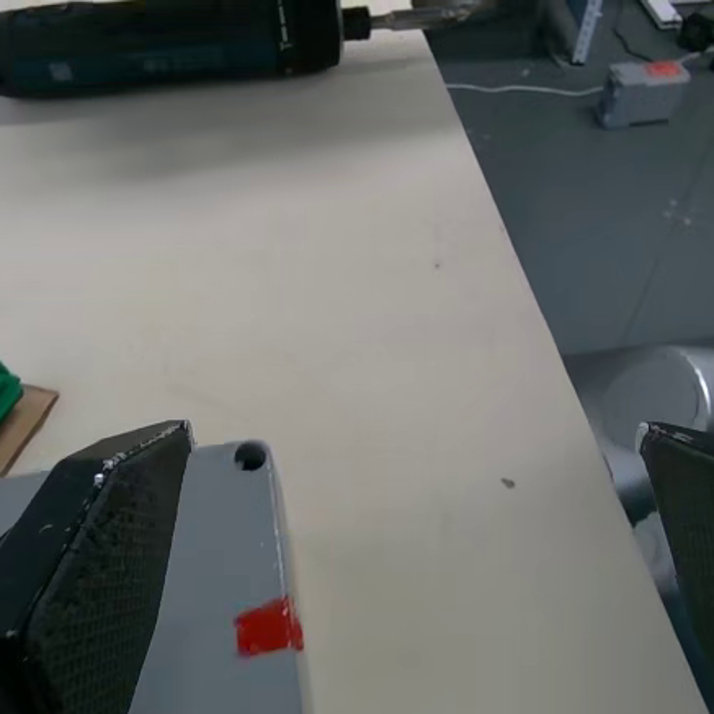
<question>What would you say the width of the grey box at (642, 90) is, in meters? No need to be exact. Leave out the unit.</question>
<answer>0.12</answer>
